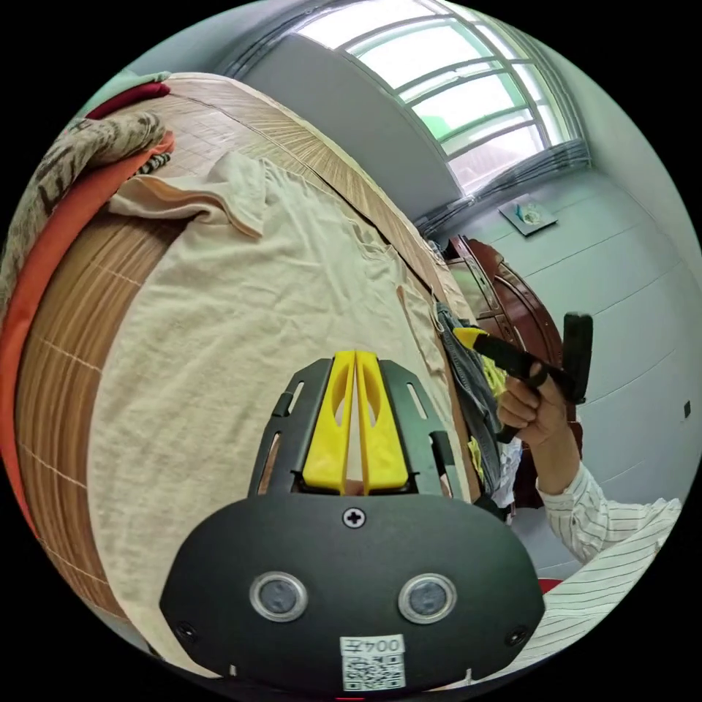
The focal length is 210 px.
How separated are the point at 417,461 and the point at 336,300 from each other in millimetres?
255

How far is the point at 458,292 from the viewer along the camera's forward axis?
149.1 centimetres

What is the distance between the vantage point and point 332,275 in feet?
0.99

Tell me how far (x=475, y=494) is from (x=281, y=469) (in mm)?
680

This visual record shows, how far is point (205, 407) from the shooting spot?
121 mm

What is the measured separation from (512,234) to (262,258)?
2.53m

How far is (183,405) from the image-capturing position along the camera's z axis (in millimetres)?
109

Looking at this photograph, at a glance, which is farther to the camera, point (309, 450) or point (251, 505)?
point (309, 450)

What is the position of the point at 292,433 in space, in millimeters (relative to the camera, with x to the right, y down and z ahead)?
(-23, 29, 74)

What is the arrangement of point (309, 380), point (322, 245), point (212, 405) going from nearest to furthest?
point (309, 380) → point (212, 405) → point (322, 245)

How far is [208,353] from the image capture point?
135 mm

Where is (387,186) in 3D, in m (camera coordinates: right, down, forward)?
(0.367, -1.821, 1.739)

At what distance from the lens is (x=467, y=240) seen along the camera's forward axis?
1835 mm

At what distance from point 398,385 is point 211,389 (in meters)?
0.13

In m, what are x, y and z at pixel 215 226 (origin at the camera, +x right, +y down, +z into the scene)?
(-0.153, -0.146, 0.172)

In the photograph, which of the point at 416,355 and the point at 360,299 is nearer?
the point at 360,299

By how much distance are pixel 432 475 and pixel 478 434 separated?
2.165 ft

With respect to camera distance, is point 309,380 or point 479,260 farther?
point 479,260

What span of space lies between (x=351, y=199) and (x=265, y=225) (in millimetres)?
475

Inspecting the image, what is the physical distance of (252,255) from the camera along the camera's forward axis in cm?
19.7

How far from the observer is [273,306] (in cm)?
19.8

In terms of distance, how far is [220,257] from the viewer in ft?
0.54

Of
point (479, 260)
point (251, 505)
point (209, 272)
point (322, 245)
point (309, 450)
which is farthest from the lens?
point (479, 260)
